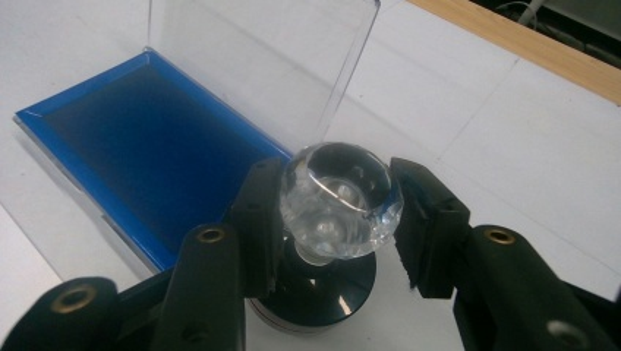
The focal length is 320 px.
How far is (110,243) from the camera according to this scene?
5.96 inches

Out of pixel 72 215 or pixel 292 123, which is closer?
pixel 72 215

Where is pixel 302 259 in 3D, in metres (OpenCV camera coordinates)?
(-0.002, 0.026, 0.100)

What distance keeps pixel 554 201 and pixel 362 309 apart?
138mm

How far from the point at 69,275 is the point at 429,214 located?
156 mm

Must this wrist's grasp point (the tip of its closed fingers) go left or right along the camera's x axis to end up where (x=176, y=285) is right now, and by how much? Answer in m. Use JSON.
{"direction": "left", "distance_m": 0.032}

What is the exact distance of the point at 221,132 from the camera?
6.92 inches

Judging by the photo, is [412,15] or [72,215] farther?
[412,15]

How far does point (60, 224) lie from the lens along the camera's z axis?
154 mm

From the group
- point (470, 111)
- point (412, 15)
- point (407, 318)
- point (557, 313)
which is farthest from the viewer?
point (412, 15)

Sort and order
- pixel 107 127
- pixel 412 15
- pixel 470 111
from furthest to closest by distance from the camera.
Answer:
pixel 412 15
pixel 470 111
pixel 107 127

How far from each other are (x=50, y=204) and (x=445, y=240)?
18.4 centimetres

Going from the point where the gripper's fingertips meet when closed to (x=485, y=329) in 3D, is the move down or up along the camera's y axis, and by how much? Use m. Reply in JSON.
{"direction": "down", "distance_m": 0.022}

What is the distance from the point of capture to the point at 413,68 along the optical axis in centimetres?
24.7

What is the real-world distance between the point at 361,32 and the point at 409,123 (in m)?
0.097

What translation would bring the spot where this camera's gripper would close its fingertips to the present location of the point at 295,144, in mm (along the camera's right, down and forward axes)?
(-18, -28, 82)

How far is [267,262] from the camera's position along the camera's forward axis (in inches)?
3.07

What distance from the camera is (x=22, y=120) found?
0.167 m

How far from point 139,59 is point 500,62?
0.274 m

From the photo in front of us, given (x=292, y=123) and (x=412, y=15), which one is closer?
(x=292, y=123)

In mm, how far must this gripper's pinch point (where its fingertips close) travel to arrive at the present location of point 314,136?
94

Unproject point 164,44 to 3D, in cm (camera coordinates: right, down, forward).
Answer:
(-10.8, -9.9, 23.7)

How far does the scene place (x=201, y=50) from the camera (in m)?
0.236

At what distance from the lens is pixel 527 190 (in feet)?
0.628

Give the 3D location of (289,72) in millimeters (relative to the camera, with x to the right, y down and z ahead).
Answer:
(-14, -76, 231)

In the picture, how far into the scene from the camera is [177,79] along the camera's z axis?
0.195 meters

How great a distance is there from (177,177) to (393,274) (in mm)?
117
